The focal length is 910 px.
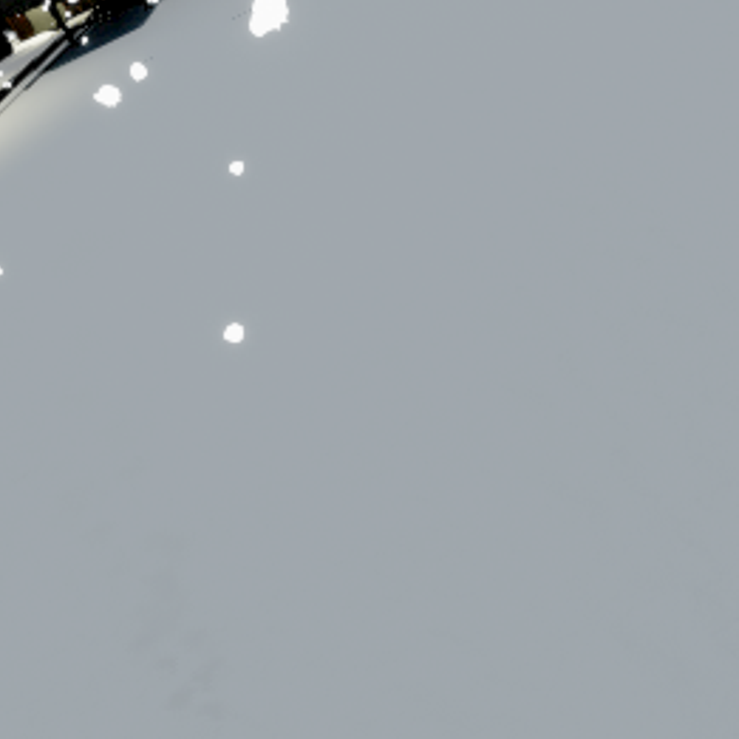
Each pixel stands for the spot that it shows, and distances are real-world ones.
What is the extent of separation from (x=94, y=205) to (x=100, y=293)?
2591mm

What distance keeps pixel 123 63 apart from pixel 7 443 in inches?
533

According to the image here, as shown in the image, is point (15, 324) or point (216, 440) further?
point (15, 324)

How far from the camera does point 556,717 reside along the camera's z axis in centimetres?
227

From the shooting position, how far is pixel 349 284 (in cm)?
482

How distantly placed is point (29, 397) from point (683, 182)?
3.86 metres

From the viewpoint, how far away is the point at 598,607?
247cm

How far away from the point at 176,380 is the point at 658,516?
2.85 m

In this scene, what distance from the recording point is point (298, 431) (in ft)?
12.6

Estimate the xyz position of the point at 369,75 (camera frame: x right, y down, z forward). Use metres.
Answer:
(0.01, -2.76, 8.35)

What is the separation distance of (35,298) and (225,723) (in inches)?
201

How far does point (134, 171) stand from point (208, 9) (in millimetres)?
10598

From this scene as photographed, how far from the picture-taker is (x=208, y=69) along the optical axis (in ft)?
40.8

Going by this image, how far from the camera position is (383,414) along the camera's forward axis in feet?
12.1

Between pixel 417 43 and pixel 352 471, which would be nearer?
pixel 352 471

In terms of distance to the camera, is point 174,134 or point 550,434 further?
point 174,134

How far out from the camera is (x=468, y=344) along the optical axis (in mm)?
3833

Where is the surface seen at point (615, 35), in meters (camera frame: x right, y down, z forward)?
(1.76, -2.39, 6.29)

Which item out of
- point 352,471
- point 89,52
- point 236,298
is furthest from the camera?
point 89,52

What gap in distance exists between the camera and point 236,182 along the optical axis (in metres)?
7.33

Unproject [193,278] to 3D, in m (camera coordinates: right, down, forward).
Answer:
(-1.13, -0.60, 5.92)

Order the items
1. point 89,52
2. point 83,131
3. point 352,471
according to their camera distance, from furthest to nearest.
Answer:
point 89,52 > point 83,131 > point 352,471

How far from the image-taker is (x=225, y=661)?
2951 mm
